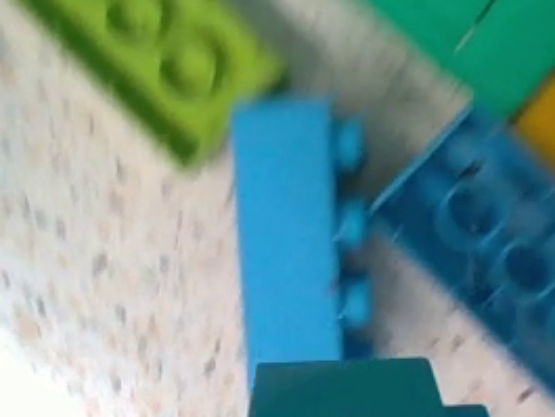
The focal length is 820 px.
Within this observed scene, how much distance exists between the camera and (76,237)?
199 millimetres

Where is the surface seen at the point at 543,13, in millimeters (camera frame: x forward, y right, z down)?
(136, 44, -32)

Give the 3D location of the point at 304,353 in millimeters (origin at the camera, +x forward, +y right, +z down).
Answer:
(159, 5, 28)

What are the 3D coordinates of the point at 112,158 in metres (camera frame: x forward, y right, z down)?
(0.197, -0.037, -0.011)

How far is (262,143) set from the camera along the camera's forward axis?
0.16 metres

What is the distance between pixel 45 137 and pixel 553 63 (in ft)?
0.38

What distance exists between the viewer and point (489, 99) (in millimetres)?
154

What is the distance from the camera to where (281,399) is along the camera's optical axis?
83 mm

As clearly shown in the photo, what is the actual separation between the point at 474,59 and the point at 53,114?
0.10 meters

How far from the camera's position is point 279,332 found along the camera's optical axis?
0.16m

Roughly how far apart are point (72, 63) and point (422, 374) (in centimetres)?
13.8

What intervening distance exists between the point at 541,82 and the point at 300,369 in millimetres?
84

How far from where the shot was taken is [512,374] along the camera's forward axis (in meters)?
0.18

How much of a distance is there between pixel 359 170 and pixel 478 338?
0.155 feet

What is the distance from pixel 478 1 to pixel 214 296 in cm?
9.0

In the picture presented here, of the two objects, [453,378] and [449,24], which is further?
[453,378]

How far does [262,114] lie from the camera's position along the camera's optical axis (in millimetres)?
161

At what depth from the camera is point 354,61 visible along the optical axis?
0.19 m

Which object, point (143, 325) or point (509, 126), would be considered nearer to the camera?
point (509, 126)

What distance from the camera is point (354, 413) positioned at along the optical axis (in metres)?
0.08
